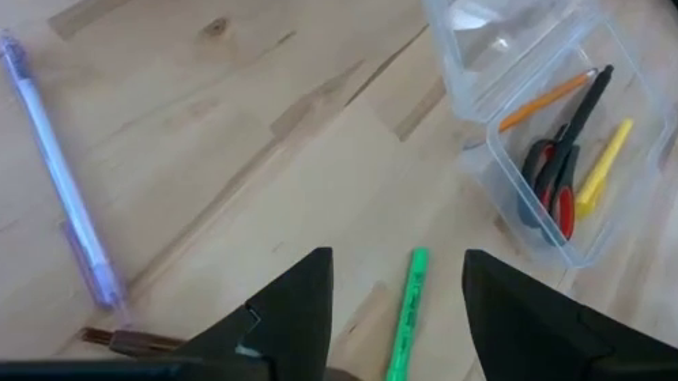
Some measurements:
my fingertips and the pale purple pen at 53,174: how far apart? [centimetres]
18.1

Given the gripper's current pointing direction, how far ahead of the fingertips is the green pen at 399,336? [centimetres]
12.3

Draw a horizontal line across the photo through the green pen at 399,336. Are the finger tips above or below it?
above

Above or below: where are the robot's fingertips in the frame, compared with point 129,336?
above

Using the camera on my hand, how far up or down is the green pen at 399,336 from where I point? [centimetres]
down by 11.7

